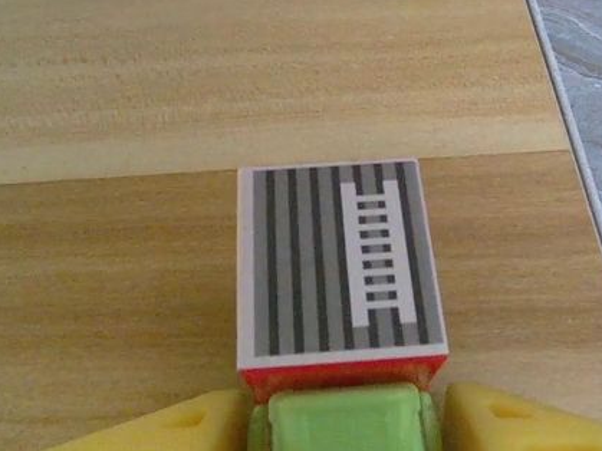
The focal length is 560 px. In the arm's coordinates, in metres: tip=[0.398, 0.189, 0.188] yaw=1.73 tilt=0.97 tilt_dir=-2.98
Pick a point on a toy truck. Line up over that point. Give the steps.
Toy truck: at (339, 331)
Spot straight below the gripper: (347, 414)
Gap right in the picture ≈ 0.000 m
Gap up in the picture ≈ 0.004 m
Picture right, in the arm's axes = (cos(yaw), sin(yaw)) = (cos(1.73), sin(1.73)) = (-0.159, 0.987)
Picture up, in the arm's axes = (-sin(yaw), cos(yaw)) = (-0.987, -0.159)
Move = gap right × picture right + gap up × picture up = 0.000 × (-0.159, 0.987) + 0.004 × (-0.987, -0.159) = (-0.004, -0.001) m
New position = tip + move = (0.398, 0.189) + (-0.004, -0.001) = (0.394, 0.188) m
Distance to move = √((-0.004)² + (-0.001)²) = 0.004 m
Lined up already (within 0.02 m)? 0.004 < 0.02, so yes
